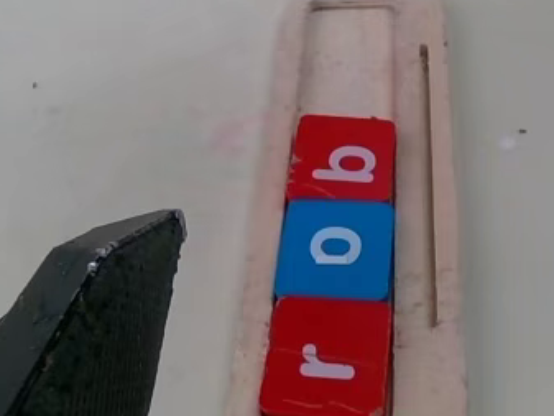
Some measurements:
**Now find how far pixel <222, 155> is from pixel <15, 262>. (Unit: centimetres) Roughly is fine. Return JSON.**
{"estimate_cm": 7}

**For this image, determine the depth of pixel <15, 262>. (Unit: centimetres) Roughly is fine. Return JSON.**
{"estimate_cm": 19}

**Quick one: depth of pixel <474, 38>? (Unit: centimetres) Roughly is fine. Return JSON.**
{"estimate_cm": 22}

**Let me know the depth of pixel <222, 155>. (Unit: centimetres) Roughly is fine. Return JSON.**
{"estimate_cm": 21}

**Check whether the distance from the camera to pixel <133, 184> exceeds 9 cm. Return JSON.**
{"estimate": true}

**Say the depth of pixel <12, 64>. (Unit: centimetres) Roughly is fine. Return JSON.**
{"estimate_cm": 24}

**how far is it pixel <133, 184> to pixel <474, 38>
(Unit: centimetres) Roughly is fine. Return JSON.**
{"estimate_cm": 13}

